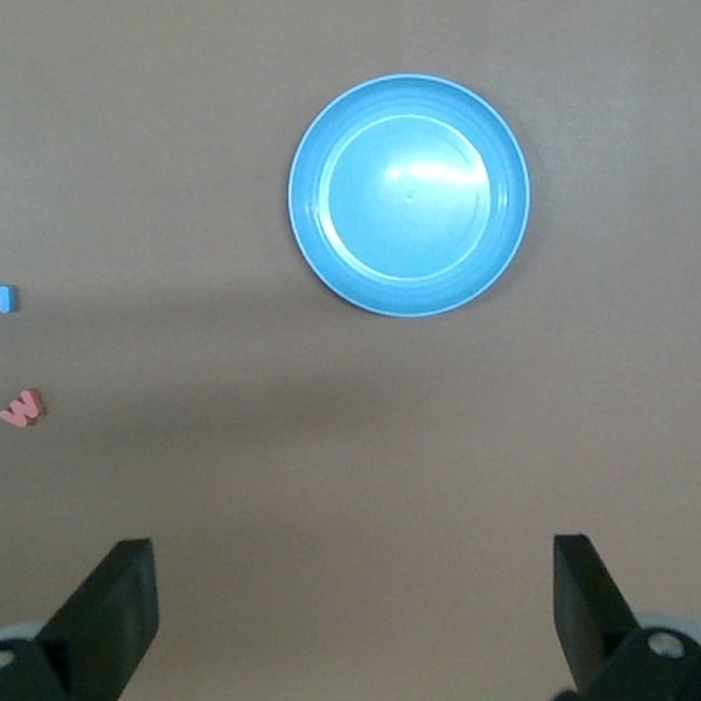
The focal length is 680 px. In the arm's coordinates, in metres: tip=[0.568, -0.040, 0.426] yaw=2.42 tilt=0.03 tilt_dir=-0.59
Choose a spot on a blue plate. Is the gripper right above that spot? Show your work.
Blue plate: at (409, 179)
Spot straight below the gripper: (399, 313)
Gap right in the picture ≈ 0.009 m
Gap up in the picture ≈ 0.111 m
Picture right, in the arm's axes = (cos(yaw), sin(yaw)) = (cos(2.42), sin(2.42)) = (-0.751, 0.661)
Picture up, in the arm's axes = (-sin(yaw), cos(yaw)) = (-0.661, -0.751)
Move = gap right × picture right + gap up × picture up = 0.009 × (-0.751, 0.661) + 0.111 × (-0.661, -0.751) = (-0.080, -0.077) m
Target = tip + move = (0.568, -0.040) + (-0.080, -0.077) = (0.488, -0.117) m
Distance to move = √((-0.080)² + (-0.077)²) = 0.111 m
Lined up (within 0.02 m)? 0.111 ≥ 0.02, so no
